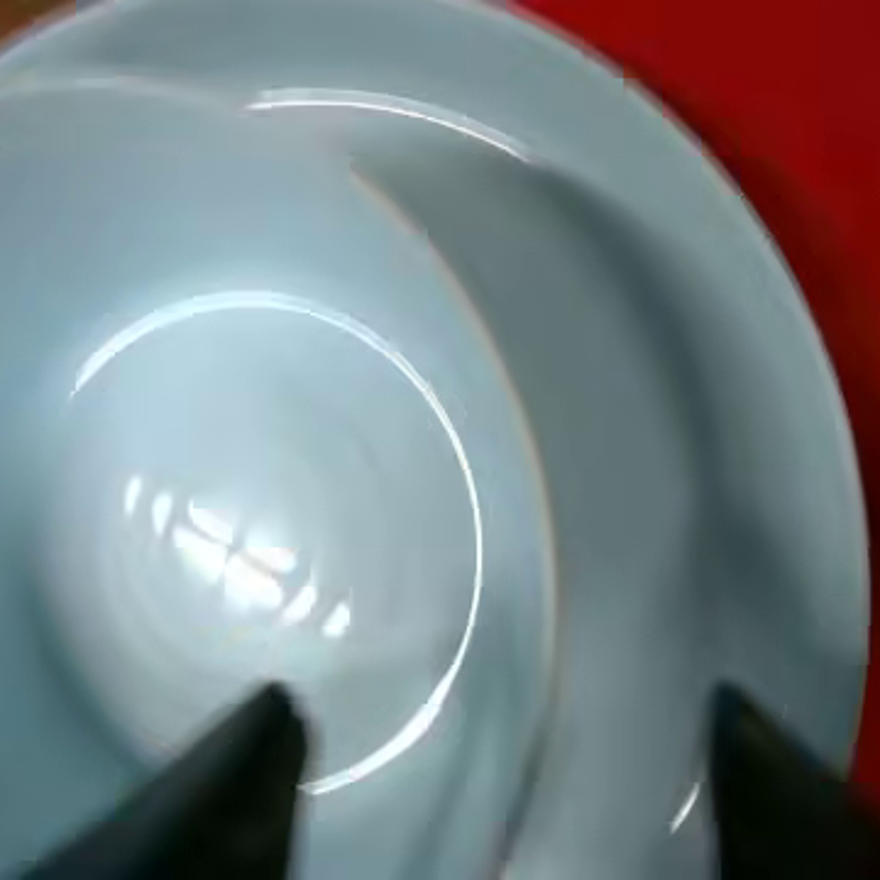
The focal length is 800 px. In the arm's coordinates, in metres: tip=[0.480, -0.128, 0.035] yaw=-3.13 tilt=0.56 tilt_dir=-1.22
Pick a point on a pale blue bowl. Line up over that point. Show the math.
Pale blue bowl: pixel (189, 465)
Going straight down, the gripper lands at: (547, 663)
Offset right in the picture ~ -0.066 m
Offset up in the picture ~ 0.032 m
Picture right, in the arm's axes = (cos(yaw), sin(yaw)) = (cos(-3.13), sin(-3.13)) = (-1.000, -0.012)
Picture up, in the arm's axes = (-sin(yaw), cos(yaw)) = (0.012, -1.000)
Move = offset right * picture right + offset up * picture up = -0.066 * (-1.000, -0.012) + 0.032 * (0.012, -1.000) = (0.066, -0.031) m
New position = tip + move = (0.480, -0.128) + (0.066, -0.031) = (0.546, -0.159) m
Distance to move = sqrt(0.066**2 + (-0.031)**2) = 0.073 m
Lined up to begin with (within 0.02 m)? 0.073 >= 0.02, so no
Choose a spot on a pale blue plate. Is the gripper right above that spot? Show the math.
Pale blue plate: pixel (751, 419)
Going straight down, the gripper lands at: (547, 663)
Offset right in the picture ~ 0.031 m
Offset up in the picture ~ 0.039 m
Picture right, in the arm's axes = (cos(yaw), sin(yaw)) = (cos(-3.13), sin(-3.13)) = (-1.000, -0.012)
Picture up, in the arm's axes = (-sin(yaw), cos(yaw)) = (0.012, -1.000)
Move = offset right * picture right + offset up * picture up = 0.031 * (-1.000, -0.012) + 0.039 * (0.012, -1.000) = (-0.031, -0.039) m
New position = tip + move = (0.480, -0.128) + (-0.031, -0.039) = (0.449, -0.167) m
Distance to move = sqrt((-0.031)**2 + (-0.039)**2) = 0.050 m
Lined up (within 0.02 m)? 0.050 >= 0.02, so no
